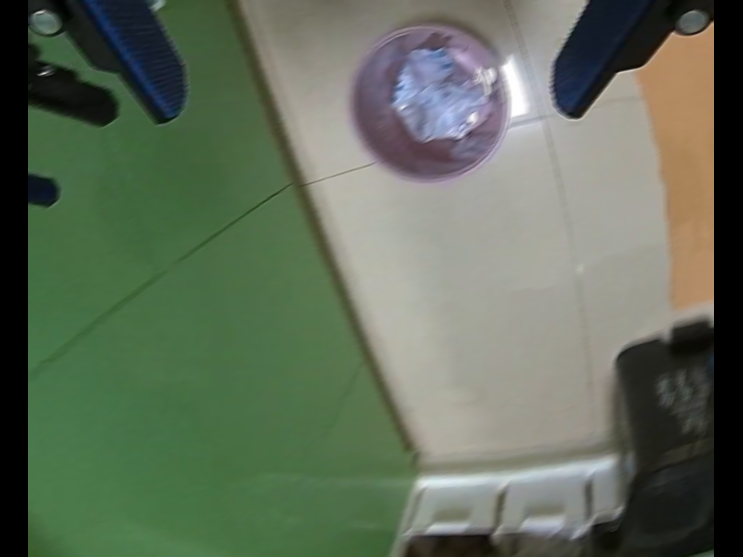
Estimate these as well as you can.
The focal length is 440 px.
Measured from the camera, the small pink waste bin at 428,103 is 25.9in away.
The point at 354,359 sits 35.6in from the camera.
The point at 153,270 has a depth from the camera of 18.5in.
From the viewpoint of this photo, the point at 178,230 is 20.4in away.
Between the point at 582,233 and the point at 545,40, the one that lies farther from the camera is the point at 582,233.
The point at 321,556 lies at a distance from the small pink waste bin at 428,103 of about 30.5in.
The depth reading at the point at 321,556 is 25.3in.
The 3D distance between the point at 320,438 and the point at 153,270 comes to 16.4in.
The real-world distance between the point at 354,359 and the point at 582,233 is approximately 20.3in.
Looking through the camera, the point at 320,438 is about 28.6in away.
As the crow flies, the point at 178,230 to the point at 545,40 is 25.0in.
